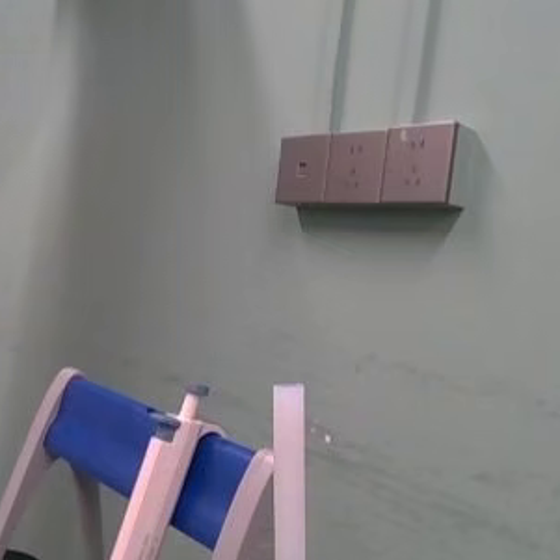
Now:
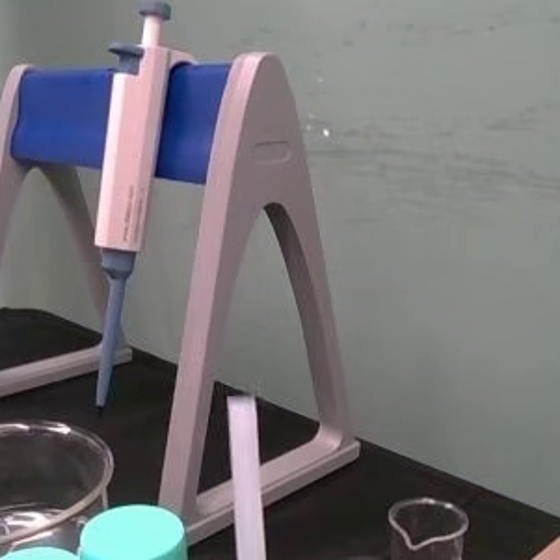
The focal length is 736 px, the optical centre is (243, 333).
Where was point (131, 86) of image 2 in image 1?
[164, 452]
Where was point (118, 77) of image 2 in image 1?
[154, 441]
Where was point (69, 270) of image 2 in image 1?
[64, 491]
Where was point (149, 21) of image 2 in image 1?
[190, 397]
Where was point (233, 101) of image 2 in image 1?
[247, 495]
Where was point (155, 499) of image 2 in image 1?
out of view
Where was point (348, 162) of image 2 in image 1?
[344, 471]
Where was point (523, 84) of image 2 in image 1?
[506, 448]
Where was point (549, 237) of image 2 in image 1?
out of view
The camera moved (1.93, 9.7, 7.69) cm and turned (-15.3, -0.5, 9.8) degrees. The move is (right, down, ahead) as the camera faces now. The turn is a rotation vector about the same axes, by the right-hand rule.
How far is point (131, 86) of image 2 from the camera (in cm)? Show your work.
In image 1: (164, 452)
Lens distortion: small
Corrected for the turn = (164, 452) rotated by (15.3, 0.5, -9.8) degrees = (176, 266)
Parallax in y = 266 - 86 = 180 px
Pixels from centre = 266 - 333 = -67 px
Depth = (focal length * move down - pixels from centre * move ahead) / parallax = (736 * 9.7 - (-67) * 7.69) / 180 = (7139.2 - (-515.23)) / 180 = 7654.43 / 180 = 42.5 cm
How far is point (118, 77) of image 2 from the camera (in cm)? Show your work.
In image 1: (154, 441)
Lens distortion: small
Corrected for the turn = (154, 441) rotated by (15.3, 0.5, -9.8) degrees = (164, 257)
Parallax in y = 257 - 77 = 180 px
Pixels from centre = 257 - 333 = -76 px
Depth = (focal length * move down - pixels from centre * move ahead) / parallax = (736 * 9.7 - (-76) * 7.69) / 180 = (7139.2 - (-584.44)) / 180 = 7723.64 / 180 = 42.9 cm
